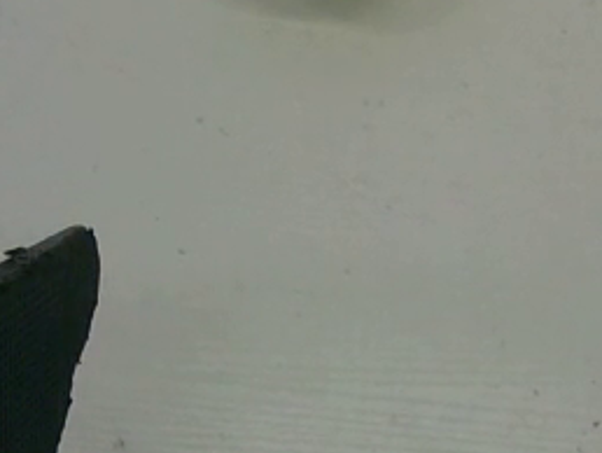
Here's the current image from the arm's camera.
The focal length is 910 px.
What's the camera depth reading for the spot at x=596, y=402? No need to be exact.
From where the picture was taken, the spot at x=596, y=402 is about 44 centimetres away.

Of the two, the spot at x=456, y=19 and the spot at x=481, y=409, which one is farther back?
Given the spot at x=456, y=19 and the spot at x=481, y=409, the farther one from the lens is the spot at x=456, y=19.

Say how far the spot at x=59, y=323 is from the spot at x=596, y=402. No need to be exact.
A string stretched from the spot at x=59, y=323 to the spot at x=596, y=402 would measure 35 centimetres.

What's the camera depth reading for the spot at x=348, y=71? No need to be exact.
From the lens, the spot at x=348, y=71 is about 48 centimetres away.

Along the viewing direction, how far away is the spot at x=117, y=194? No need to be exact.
From the lens, the spot at x=117, y=194 is about 43 centimetres away.

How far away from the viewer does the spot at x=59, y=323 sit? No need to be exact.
From the viewpoint of this photo, the spot at x=59, y=323 is 14 centimetres away.

